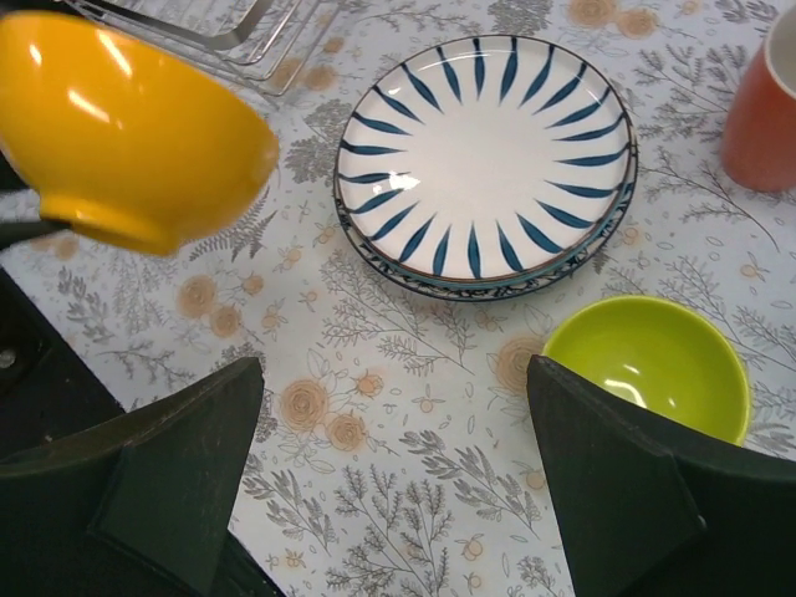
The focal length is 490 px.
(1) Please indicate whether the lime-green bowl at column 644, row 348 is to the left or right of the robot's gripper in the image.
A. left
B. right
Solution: B
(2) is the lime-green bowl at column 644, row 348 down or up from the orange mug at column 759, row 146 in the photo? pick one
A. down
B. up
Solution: A
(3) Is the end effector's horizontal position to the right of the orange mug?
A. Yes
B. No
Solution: B
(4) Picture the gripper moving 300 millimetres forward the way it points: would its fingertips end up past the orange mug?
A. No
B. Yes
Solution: B
